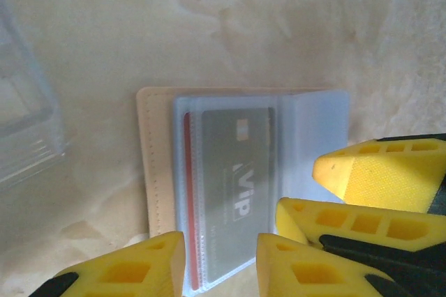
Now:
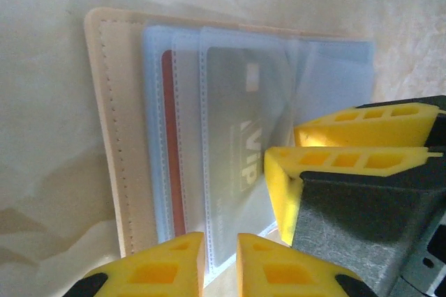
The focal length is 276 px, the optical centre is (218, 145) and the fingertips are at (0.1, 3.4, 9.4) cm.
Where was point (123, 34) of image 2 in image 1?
[161, 103]
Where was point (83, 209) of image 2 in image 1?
[128, 223]
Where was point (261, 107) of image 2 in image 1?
[251, 152]
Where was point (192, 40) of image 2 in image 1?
[202, 104]
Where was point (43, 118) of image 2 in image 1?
[107, 159]
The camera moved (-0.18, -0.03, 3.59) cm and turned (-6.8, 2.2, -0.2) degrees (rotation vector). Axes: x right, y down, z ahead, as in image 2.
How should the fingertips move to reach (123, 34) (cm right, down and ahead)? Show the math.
Same point in image 1: (161, 103)
Lens distortion: small
With the camera's turn undone = (161, 103) rotated by (6.8, -2.2, 0.2) degrees = (148, 68)
Parallax in y = 68 − 34 = 34 px
Pixels from centre = 68 − 145 = -77 px
Depth = (focal length × move down − pixels from centre × move ahead) / parallax = (276 × (-0.03) − (-77) × 3.59) / 34 = (-8.28 − (-276.43)) / 34 = 268.15 / 34 = 7.9 cm
Right of the camera = (x − centre x) × depth / focal length = (123 − 218) × 7.9 / 276 = -2.7 cm
Down from the camera = (y − centre y) × depth / focal length = (34 − 145) × 7.9 / 276 = -3.2 cm
From the fingertips = (right, down, depth) − fingertips = (-2.7, -3.2, 7.9) − (0.1, 3.4, 9.4) = (-2.8, -6.6, -1.5) cm
Is that point where the fingertips would close? no
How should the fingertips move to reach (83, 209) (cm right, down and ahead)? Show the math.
Same point in image 1: (128, 223)
Lens distortion: small
With the camera's turn undone = (128, 223) rotated by (6.8, -2.2, 0.2) degrees = (118, 189)
Parallax in x = 118 − 83 = 35 px
Pixels from centre = 118 − 218 = -100 px
Depth = (focal length × move right − pixels from centre × move ahead) / parallax = (276 × (-0.18) − (-100) × 3.59) / 35 = (-49.68 − (-359)) / 35 = 309.32 / 35 = 8.8 cm
Right of the camera = (x − centre x) × depth / focal length = (83 − 218) × 8.8 / 276 = -4.3 cm
Down from the camera = (y − centre y) × depth / focal length = (209 − 145) × 8.8 / 276 = 2.0 cm
From the fingertips = (right, down, depth) − fingertips = (-4.3, 2.0, 8.8) − (0.1, 3.4, 9.4) = (-4.4, -1.4, -0.6) cm
Is that point where the fingertips would close? maybe
